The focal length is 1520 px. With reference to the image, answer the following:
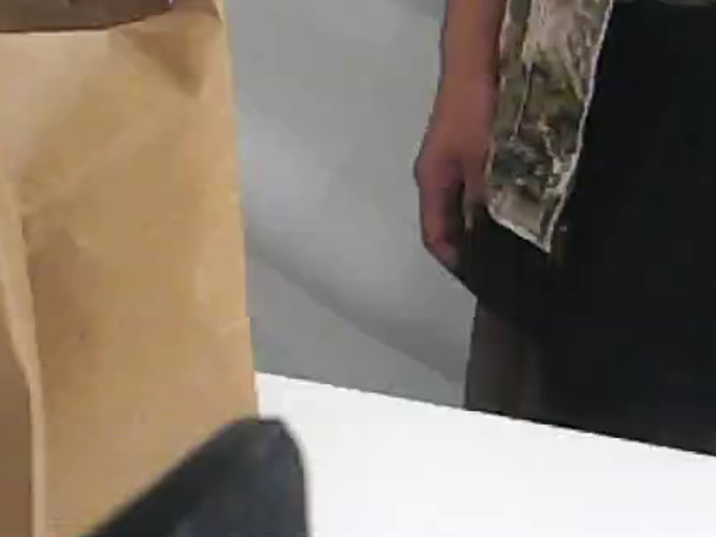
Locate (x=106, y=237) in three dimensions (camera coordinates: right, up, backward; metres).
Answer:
(-0.063, 0.008, -0.407)

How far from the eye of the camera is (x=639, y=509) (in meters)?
0.676

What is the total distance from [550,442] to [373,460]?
8.5 centimetres

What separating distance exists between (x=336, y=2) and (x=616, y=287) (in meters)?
0.373

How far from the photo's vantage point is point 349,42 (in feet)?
3.607

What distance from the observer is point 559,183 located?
815mm

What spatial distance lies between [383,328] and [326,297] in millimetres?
51

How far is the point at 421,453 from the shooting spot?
721 mm

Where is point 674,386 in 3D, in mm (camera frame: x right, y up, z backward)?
(171, -65, -819)

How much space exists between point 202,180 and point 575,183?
42.5 cm

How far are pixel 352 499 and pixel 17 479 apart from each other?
337mm

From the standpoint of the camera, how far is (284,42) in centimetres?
112.0

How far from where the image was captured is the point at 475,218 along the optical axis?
0.905m

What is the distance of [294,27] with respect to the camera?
1.111 m

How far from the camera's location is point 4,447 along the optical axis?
0.357 metres

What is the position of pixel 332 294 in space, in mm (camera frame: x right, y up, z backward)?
(-18, -19, -1180)

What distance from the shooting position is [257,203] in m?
1.191
